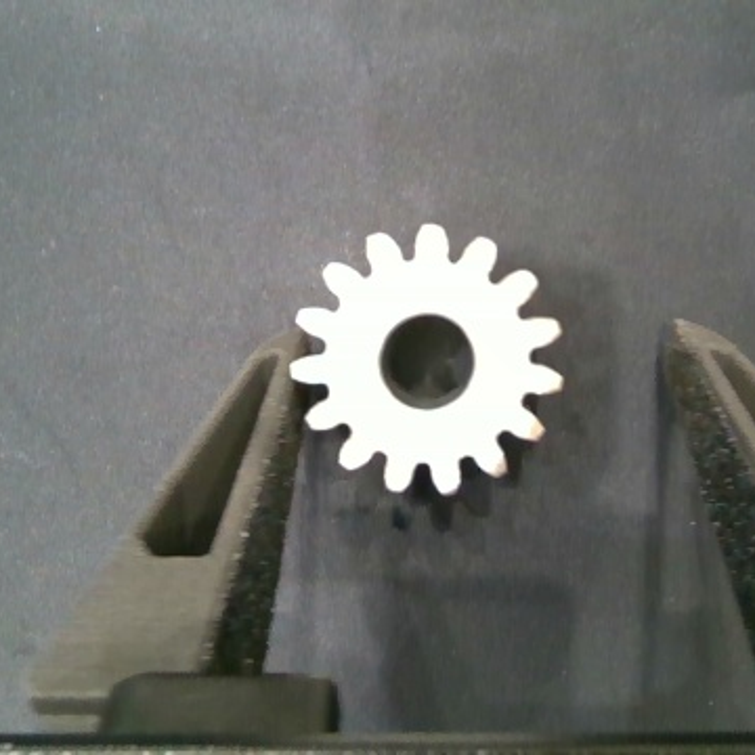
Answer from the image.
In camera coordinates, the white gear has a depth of 10.5 cm.
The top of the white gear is 2.7 cm above the table.
